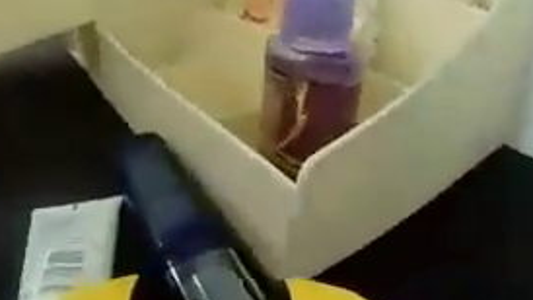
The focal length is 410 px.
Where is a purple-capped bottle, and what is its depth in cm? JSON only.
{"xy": [314, 71], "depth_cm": 14.2}
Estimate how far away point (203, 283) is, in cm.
11.1
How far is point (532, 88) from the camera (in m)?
0.23
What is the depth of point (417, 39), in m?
0.21
